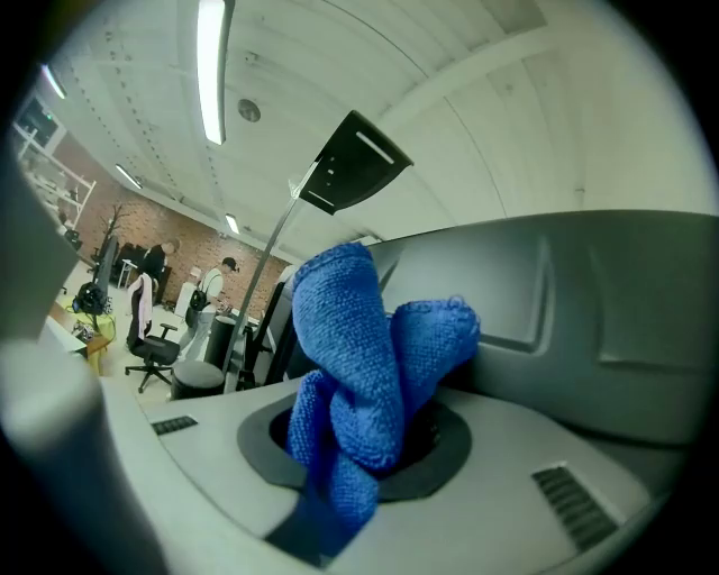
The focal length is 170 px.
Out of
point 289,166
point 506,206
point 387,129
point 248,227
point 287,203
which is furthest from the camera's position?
point 248,227

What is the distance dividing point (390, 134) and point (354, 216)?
1227mm

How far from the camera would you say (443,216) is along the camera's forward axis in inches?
64.63

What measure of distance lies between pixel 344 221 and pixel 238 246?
2.97m

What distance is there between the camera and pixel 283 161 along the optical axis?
4.627 feet

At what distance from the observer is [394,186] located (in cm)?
147.0

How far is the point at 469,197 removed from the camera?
1.27 meters

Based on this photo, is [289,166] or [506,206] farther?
[289,166]

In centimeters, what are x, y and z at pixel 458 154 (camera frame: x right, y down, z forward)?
(71.1, -94.7, 93.1)

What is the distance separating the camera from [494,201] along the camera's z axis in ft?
3.86

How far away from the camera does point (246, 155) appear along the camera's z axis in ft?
4.42

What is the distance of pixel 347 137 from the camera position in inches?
7.34

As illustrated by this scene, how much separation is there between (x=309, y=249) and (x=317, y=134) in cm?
277.4

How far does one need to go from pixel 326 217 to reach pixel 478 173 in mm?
1911

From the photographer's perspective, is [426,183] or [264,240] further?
[264,240]

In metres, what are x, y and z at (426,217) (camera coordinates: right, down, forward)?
(0.746, -0.773, 1.751)

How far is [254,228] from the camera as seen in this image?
10.116 feet
